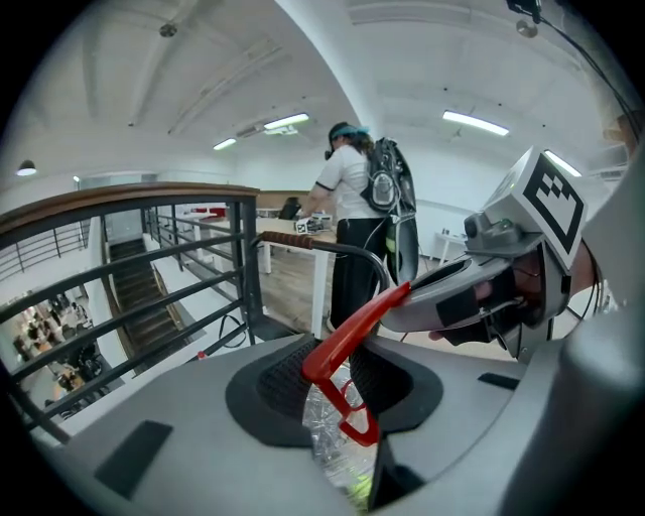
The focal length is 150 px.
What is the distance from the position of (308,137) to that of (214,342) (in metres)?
4.910

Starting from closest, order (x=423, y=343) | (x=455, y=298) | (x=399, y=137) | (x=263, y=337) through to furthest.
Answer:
1. (x=455, y=298)
2. (x=263, y=337)
3. (x=423, y=343)
4. (x=399, y=137)

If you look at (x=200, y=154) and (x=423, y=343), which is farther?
(x=200, y=154)

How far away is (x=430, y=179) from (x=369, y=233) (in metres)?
3.701

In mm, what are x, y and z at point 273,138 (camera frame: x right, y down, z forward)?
(-1843, -4184, 4387)

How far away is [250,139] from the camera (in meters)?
4.599

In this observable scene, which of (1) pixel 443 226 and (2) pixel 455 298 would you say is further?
(1) pixel 443 226

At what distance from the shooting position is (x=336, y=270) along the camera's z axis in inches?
38.04

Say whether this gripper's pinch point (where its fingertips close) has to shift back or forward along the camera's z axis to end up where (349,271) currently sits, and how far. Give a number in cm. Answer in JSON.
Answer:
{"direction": "forward", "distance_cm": 78.5}

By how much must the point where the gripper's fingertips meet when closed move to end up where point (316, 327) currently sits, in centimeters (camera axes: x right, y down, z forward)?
(-7.4, 40.1, 87.0)

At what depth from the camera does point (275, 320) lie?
52.5 centimetres

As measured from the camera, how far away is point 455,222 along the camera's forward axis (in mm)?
3156

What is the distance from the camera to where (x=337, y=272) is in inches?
37.99

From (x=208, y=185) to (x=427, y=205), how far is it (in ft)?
13.996

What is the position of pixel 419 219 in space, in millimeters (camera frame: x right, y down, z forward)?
(2368, -1021, 3529)

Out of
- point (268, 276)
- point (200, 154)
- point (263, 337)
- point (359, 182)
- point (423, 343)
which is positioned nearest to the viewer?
point (263, 337)

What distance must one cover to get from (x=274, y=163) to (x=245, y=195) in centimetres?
531.1

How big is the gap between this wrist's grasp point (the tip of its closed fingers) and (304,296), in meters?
1.577

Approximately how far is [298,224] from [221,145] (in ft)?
18.403

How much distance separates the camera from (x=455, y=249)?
11.111ft

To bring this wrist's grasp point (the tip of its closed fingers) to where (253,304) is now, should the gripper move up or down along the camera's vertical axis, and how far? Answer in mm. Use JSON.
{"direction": "down", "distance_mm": 219}

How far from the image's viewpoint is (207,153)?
4.159 m

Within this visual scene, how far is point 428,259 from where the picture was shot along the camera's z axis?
3.644 metres

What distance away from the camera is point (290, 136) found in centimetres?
416.7

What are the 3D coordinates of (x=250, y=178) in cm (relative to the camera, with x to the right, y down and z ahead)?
(-303.0, -319.0, 535.5)

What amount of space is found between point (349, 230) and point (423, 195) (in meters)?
3.644

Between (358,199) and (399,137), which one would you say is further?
(399,137)
